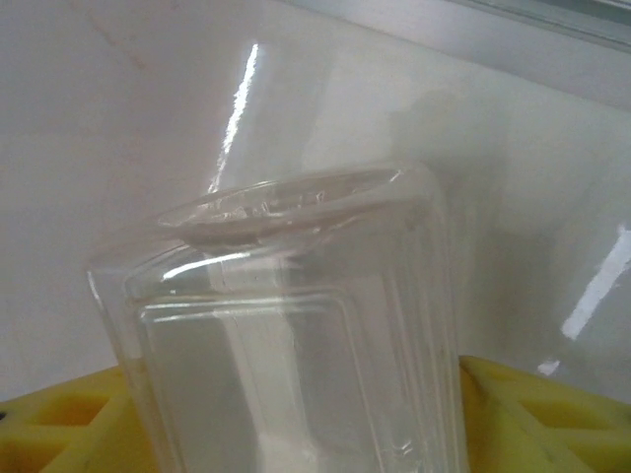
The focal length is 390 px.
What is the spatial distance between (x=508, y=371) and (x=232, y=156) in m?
0.090

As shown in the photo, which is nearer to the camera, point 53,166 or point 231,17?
point 231,17

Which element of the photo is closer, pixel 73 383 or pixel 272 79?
pixel 73 383

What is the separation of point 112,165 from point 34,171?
1.28 inches

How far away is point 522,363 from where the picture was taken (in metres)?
0.105

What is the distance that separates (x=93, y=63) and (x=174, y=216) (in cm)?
5.3

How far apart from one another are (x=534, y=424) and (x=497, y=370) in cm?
2.0

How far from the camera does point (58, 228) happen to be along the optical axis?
137 millimetres

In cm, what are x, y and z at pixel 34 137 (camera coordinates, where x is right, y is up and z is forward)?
(-9.5, 3.4, 13.0)

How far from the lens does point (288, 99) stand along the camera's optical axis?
0.106 m

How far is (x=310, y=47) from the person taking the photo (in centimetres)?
10.2

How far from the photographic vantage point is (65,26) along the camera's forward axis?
4.62 inches

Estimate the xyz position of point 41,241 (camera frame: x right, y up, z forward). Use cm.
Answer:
(-9.9, -0.2, 14.0)

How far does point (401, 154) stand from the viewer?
10.1cm

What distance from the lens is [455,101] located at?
94mm

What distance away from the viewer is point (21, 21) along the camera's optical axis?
121 millimetres

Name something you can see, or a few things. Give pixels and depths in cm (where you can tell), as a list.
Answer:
- bench [118,118]: 12.1 cm
- clear bottle [296,296]

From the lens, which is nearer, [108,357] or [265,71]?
[265,71]
